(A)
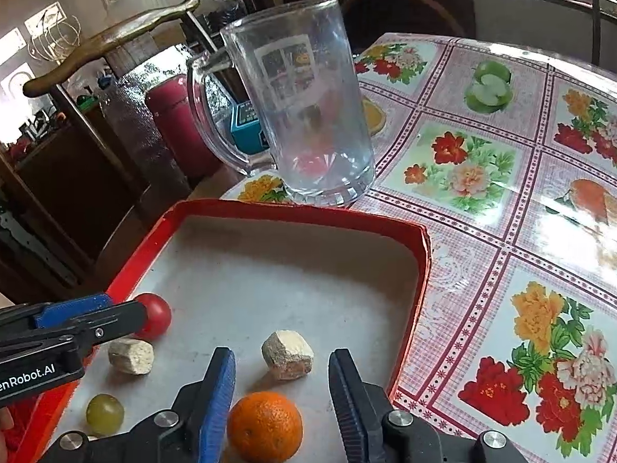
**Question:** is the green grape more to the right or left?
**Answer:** left

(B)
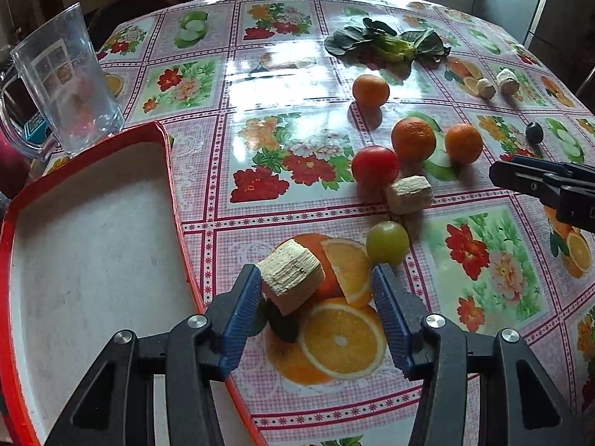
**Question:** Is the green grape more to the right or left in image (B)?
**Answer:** right

